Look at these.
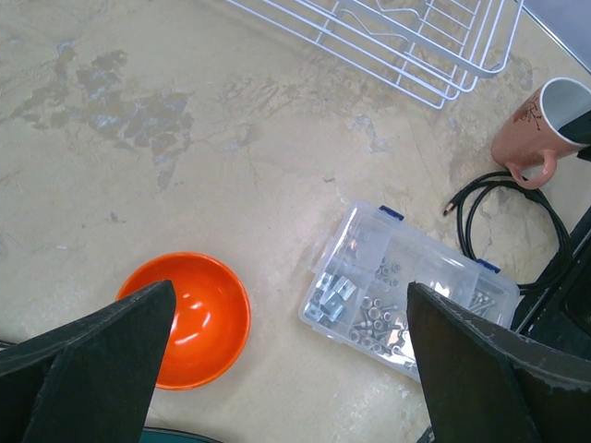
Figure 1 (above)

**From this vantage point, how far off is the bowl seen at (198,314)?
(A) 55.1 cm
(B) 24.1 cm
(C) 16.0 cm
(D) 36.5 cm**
(D)

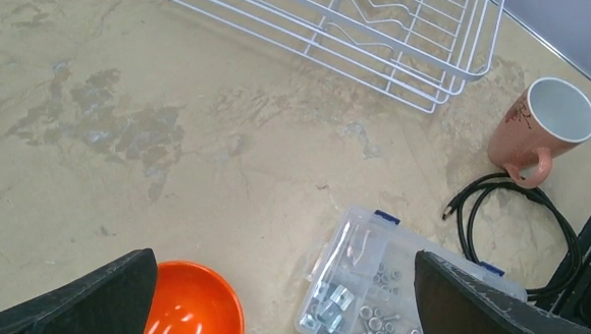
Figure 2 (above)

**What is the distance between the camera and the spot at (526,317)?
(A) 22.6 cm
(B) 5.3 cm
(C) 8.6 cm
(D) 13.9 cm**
(C)

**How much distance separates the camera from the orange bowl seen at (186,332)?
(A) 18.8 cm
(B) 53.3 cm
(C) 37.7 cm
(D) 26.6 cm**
(C)

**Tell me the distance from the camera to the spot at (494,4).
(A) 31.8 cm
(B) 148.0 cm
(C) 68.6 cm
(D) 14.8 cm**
(C)

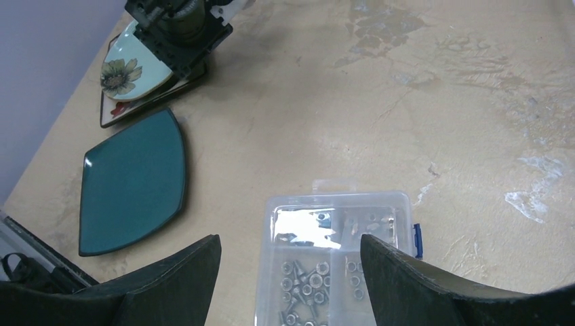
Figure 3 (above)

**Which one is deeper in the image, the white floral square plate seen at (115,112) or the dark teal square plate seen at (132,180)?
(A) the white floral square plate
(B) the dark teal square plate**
(A)

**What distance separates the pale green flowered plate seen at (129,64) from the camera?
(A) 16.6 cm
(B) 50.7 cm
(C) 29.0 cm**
(B)

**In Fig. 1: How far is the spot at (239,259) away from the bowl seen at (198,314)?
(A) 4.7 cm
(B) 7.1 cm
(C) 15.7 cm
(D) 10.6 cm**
(B)

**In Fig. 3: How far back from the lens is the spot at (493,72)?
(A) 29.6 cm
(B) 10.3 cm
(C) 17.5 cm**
(A)

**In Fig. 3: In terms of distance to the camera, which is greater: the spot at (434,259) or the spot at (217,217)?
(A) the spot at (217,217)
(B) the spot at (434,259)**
(A)

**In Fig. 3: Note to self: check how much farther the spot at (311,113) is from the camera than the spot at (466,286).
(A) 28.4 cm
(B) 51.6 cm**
(A)

